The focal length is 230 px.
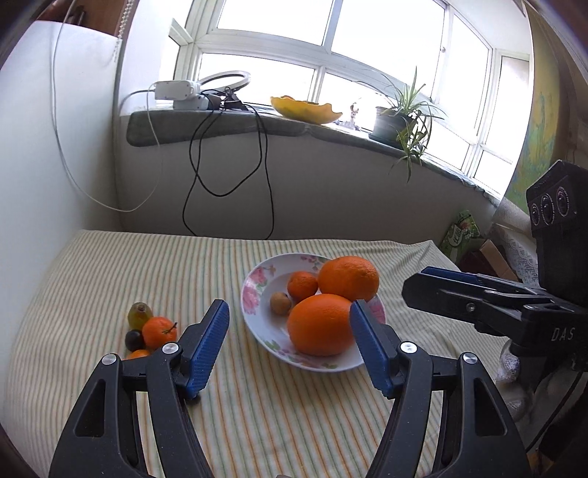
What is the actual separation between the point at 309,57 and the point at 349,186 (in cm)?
92.3

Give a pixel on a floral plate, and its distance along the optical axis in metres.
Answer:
(257,305), 0.248 metres

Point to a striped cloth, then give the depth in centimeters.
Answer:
(276, 423), 15.6 centimeters

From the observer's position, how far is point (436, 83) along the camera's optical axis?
3.542 ft

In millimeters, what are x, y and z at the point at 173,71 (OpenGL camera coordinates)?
(-586, 865, -768)

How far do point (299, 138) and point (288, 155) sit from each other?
4.9 centimetres

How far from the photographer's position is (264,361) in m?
0.213

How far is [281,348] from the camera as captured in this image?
205 mm

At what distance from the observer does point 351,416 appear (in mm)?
168

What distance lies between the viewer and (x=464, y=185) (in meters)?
0.676

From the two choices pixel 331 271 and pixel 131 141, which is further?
pixel 131 141

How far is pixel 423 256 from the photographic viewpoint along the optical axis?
0.448m

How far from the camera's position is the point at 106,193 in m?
0.392

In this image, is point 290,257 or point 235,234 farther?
point 235,234

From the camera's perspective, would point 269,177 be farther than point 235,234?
No

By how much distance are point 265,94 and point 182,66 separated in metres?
0.502

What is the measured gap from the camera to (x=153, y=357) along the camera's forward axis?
2.58 inches

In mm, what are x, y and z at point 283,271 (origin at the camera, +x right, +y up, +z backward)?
(-8, -38, -304)

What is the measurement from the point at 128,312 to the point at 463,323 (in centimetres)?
51.6
